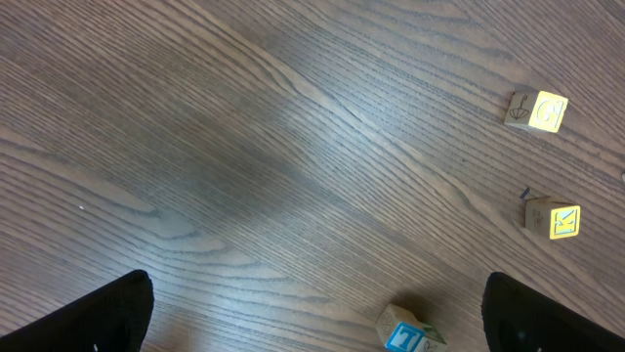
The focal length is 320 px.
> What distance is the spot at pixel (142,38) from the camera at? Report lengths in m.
0.25
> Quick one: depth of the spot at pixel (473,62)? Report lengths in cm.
28
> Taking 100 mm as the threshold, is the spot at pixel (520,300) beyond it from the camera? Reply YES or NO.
NO
